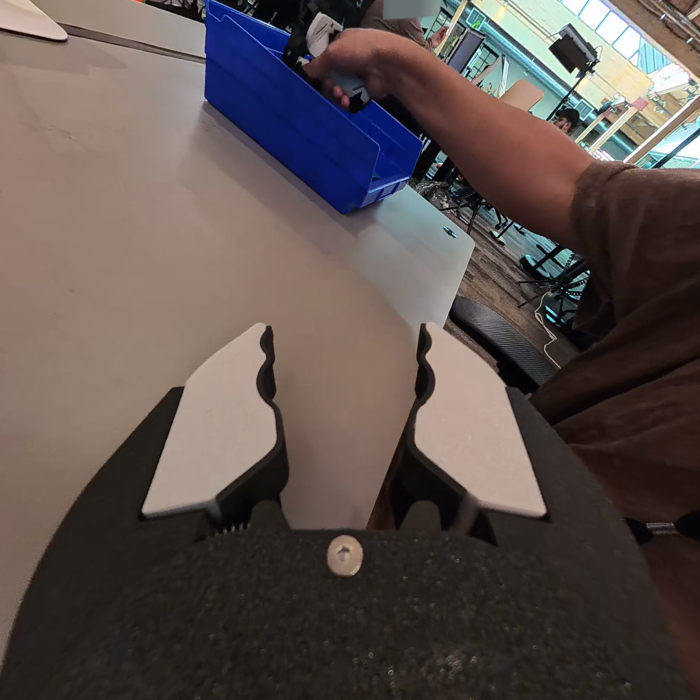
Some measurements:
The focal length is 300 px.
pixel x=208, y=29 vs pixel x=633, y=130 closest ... pixel x=208, y=29
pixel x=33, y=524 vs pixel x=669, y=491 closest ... pixel x=33, y=524
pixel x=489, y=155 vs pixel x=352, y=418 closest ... pixel x=352, y=418
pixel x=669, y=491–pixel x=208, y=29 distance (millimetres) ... 667
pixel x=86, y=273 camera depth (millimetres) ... 201
